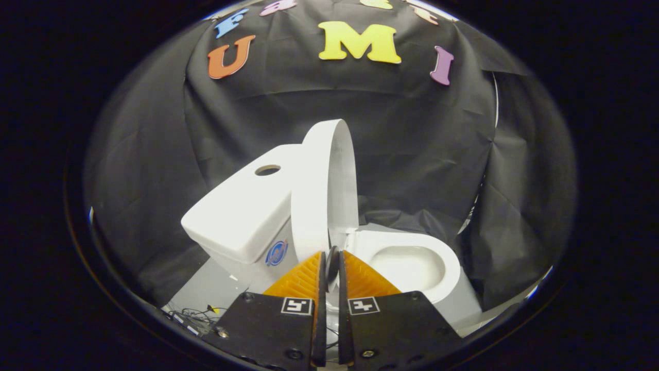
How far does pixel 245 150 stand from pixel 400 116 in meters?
0.890

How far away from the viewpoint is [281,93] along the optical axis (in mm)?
659

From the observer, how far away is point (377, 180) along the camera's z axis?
103.2cm

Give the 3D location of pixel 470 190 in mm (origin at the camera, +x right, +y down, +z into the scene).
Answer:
(902, 24, 815)

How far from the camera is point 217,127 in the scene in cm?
71.9

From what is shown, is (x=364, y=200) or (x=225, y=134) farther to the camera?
(x=364, y=200)

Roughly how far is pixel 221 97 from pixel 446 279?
4.468 ft

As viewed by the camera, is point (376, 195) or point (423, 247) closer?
point (423, 247)

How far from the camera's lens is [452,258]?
42.1 cm

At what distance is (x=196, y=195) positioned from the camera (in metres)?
0.802

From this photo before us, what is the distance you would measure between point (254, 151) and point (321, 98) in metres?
0.499

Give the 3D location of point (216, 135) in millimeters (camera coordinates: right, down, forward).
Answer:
(-700, -358, 751)

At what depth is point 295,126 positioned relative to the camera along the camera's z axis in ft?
2.603

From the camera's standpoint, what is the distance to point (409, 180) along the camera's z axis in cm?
100.8

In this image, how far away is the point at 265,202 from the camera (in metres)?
0.209

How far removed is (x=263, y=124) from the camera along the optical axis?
0.766m

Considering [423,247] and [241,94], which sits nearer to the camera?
[423,247]

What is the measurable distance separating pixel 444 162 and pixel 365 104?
62.1cm

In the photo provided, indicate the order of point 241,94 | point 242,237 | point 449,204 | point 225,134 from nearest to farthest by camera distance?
1. point 242,237
2. point 241,94
3. point 225,134
4. point 449,204

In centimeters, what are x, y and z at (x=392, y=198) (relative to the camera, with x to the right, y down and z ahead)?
(40.4, 8.7, 111.1)

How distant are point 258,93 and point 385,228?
48.42 inches

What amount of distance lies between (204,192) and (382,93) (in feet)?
4.212

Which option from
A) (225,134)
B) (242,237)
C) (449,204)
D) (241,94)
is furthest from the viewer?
(449,204)
